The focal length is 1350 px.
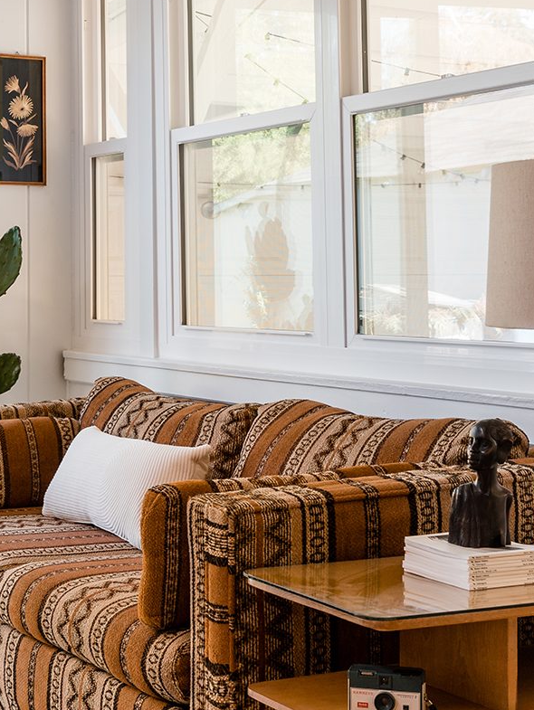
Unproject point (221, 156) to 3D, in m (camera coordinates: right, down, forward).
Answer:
(-0.14, -0.60, 4.09)

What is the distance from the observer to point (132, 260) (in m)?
4.48

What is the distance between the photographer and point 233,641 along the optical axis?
2.17 m

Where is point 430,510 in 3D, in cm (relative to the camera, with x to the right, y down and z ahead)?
(29, 28, 241)

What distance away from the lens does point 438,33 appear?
3.29 m

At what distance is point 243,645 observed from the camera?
2187 mm

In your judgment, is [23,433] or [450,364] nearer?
[450,364]

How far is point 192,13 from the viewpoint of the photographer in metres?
4.26

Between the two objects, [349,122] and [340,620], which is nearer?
[340,620]

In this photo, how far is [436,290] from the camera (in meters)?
3.29

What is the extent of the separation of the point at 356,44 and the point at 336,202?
408mm

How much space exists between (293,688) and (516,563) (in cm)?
40

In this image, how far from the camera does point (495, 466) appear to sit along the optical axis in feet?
7.08

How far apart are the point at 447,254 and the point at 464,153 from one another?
24cm

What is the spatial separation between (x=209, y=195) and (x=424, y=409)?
1218mm

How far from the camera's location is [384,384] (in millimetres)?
3350

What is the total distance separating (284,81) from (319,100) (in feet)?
0.74

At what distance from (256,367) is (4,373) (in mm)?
1025

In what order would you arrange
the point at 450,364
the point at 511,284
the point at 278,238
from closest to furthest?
the point at 511,284 < the point at 450,364 < the point at 278,238

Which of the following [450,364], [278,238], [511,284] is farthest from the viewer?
[278,238]

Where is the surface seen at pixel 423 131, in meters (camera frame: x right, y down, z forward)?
(0.38, -0.54, 3.33)

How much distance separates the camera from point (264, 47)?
153 inches

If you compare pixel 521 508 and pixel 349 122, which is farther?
pixel 349 122
